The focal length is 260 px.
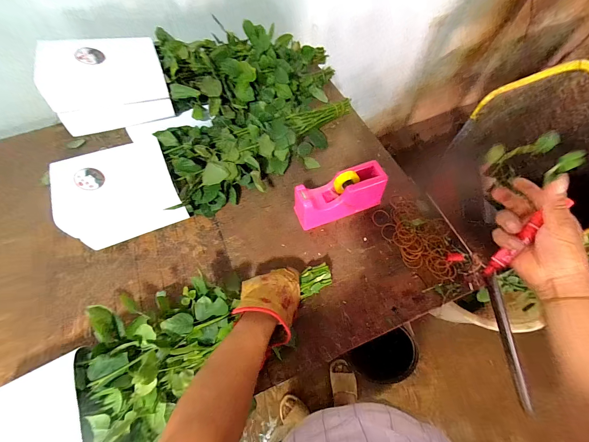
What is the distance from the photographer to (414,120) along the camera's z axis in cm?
166.2

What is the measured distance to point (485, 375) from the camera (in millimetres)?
1045

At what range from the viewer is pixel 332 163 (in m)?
0.706

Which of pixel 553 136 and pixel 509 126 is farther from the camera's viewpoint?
pixel 509 126

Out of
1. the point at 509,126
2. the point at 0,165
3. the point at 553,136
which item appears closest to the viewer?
the point at 553,136

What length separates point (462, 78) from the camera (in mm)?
1552

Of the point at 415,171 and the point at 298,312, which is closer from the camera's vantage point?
the point at 298,312

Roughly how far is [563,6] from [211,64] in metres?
2.105

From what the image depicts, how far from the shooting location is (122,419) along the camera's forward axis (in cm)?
37.2

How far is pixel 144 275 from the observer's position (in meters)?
0.573

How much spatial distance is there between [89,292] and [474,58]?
2.016 metres

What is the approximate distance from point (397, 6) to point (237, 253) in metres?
1.262

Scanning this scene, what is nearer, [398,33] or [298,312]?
[298,312]

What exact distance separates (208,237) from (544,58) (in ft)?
8.060

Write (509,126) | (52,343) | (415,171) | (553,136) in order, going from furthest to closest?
(415,171)
(509,126)
(52,343)
(553,136)

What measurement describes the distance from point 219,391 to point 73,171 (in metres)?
0.518

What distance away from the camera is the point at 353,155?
2.337 feet

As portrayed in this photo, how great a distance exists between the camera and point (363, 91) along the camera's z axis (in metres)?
1.421

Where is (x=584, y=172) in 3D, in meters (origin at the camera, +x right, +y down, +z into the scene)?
(0.620, -0.104, 0.560)

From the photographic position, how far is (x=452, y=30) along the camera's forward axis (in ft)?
4.153

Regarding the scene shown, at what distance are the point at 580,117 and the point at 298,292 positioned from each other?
657 millimetres

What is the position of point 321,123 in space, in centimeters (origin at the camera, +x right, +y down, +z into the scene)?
(7.4, -27.1, 72.9)

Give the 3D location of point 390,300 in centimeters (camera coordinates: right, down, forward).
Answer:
(19.3, 16.1, 52.8)
